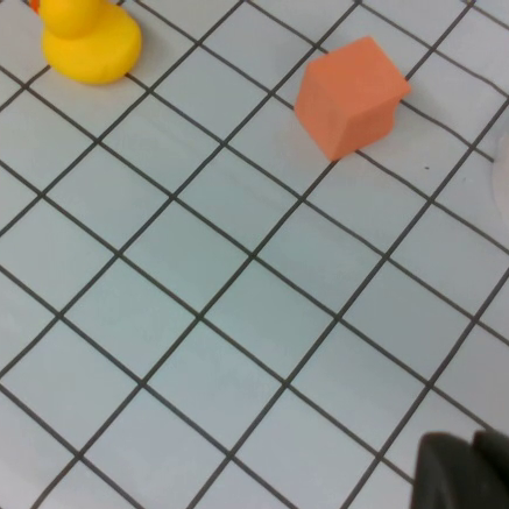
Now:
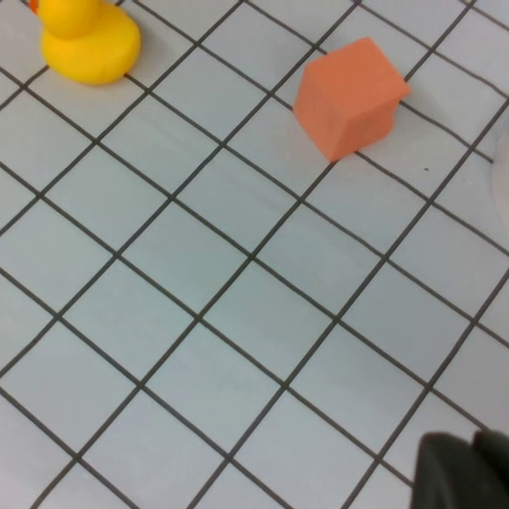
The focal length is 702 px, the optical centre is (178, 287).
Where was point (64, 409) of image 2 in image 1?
[66, 407]
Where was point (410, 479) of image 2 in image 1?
[411, 476]
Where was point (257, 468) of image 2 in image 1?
[259, 466]
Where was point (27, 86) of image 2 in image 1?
[28, 86]
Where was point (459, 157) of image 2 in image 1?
[460, 156]
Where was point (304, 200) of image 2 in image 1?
[305, 199]
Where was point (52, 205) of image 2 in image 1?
[54, 205]
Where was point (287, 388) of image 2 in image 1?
[288, 386]
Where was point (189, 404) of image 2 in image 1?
[190, 403]
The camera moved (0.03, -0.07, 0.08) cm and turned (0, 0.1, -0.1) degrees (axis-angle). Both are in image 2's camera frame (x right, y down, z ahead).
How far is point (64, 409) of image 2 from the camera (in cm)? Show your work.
In image 1: (66, 407)
Lens distortion: small
Without the rotation = (66, 407) rotated by (0, -0.1, 0.1) degrees = (65, 407)
Parallax in y = 407 - 409 = -2 px, too small to triangulate
Estimated depth ≈ 29.4 cm
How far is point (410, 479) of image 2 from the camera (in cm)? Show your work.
In image 1: (411, 476)
Lens distortion: small
Without the rotation = (411, 476) rotated by (0, -0.1, 0.1) degrees = (409, 476)
Parallax in y = 476 - 479 = -3 px, too small to triangulate
Estimated depth ≈ 29.2 cm
